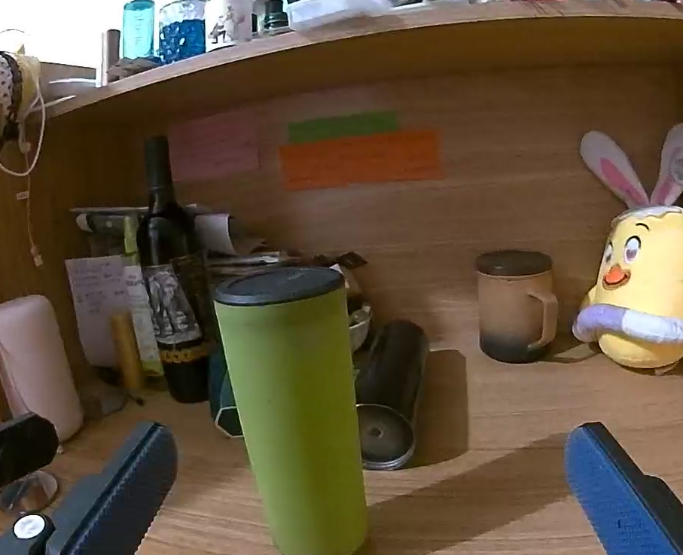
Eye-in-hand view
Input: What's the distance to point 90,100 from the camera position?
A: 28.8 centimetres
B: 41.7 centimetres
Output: B: 41.7 centimetres
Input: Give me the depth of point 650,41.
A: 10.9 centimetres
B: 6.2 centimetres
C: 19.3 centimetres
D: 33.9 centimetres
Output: D: 33.9 centimetres
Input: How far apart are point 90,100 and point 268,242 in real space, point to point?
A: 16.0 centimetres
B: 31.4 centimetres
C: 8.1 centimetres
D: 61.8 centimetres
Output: B: 31.4 centimetres
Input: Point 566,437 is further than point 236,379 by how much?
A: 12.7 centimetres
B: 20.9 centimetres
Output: A: 12.7 centimetres
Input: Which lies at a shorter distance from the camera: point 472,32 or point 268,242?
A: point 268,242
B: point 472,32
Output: B: point 472,32
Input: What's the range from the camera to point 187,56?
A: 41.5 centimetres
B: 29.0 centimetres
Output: A: 41.5 centimetres
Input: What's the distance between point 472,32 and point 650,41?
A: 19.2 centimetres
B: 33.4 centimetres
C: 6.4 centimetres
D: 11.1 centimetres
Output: A: 19.2 centimetres
